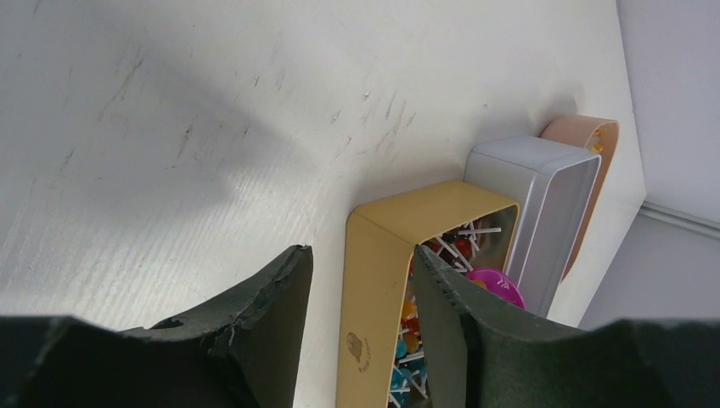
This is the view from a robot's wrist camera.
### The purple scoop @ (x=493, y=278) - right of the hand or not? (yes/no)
yes

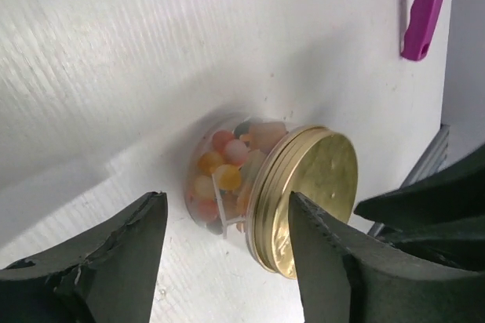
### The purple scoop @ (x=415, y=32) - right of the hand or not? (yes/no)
yes

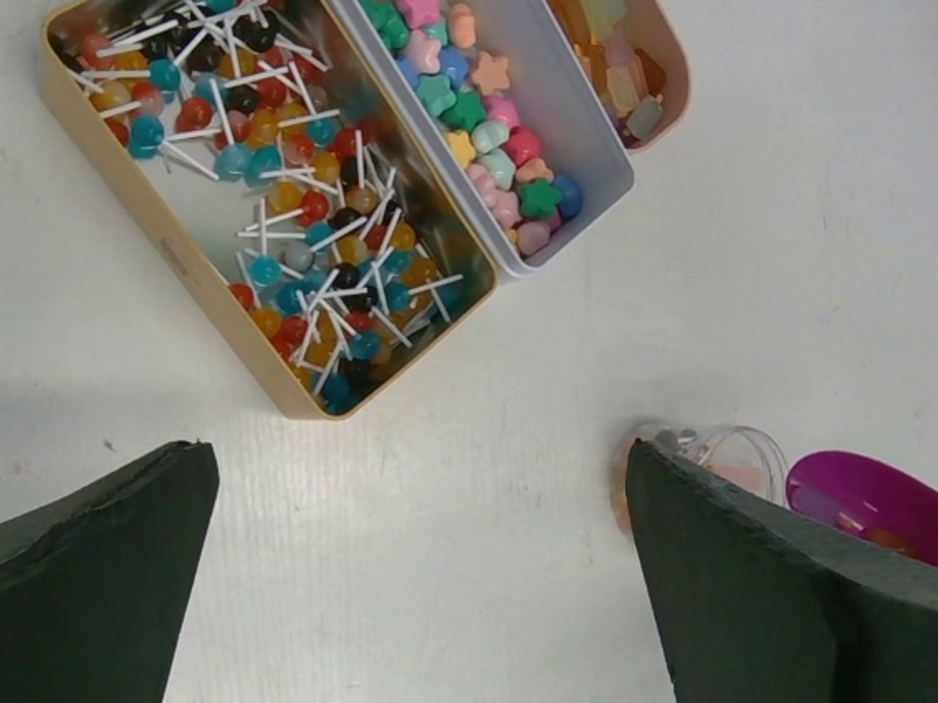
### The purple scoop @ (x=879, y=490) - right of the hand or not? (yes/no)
yes

